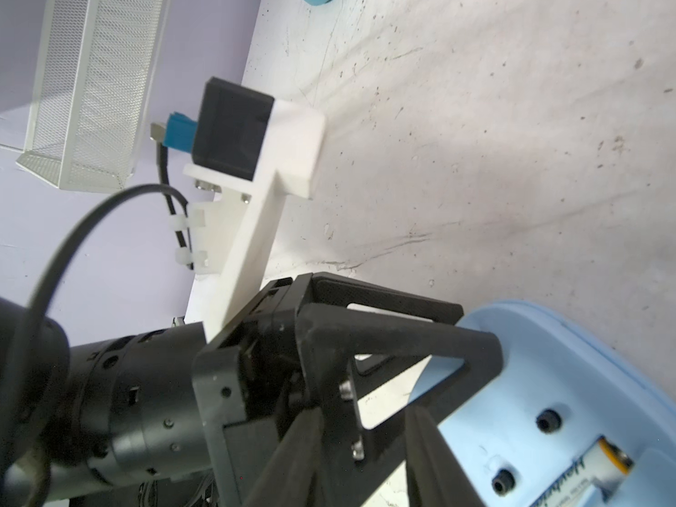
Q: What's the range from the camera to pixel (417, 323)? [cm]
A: Depth: 11.2 cm.
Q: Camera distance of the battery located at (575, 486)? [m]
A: It's about 0.096 m away.
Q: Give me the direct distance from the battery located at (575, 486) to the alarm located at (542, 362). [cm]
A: Around 3.6 cm.
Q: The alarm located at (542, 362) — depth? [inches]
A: Approximately 4.3 in.
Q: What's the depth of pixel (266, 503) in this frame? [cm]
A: Close to 6.4 cm.
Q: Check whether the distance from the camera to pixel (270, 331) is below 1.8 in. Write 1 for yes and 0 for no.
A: 0
